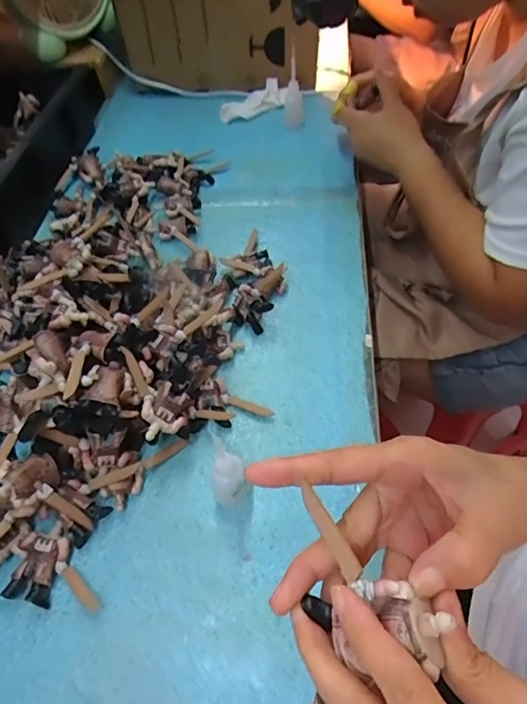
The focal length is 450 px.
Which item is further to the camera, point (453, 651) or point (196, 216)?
point (196, 216)

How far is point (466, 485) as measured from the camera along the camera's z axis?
0.652ft

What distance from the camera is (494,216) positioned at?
0.478 m

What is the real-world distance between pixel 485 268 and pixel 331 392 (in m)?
0.238

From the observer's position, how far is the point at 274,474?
0.695ft

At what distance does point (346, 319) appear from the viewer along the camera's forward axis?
47.7cm

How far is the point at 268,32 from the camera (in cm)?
66.5

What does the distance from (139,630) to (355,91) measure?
24.46 inches

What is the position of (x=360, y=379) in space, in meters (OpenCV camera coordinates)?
(0.093, 0.027, 0.434)

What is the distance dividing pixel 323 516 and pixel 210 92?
755 millimetres

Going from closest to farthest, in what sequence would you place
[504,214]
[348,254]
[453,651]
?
[453,651] < [504,214] < [348,254]

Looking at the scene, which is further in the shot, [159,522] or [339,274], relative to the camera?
[339,274]

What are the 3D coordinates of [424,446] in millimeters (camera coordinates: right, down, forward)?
(74, 43, 207)

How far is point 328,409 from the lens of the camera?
416mm

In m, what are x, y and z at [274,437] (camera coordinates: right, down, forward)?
(0.010, 0.077, 0.406)

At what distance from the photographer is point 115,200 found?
0.573 meters

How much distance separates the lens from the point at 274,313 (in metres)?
0.488

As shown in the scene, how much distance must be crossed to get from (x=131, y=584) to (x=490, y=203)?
1.636ft

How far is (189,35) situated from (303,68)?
200 millimetres

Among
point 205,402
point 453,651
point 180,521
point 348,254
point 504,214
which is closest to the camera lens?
point 453,651

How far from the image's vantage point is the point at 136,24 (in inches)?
27.27

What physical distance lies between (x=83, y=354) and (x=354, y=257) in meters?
0.333

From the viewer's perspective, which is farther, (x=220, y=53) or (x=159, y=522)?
(x=220, y=53)
